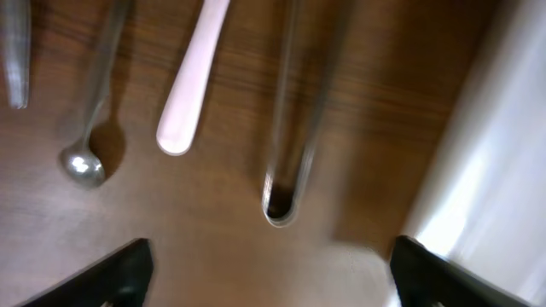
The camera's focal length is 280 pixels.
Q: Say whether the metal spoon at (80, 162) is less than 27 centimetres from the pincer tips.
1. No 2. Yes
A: 2
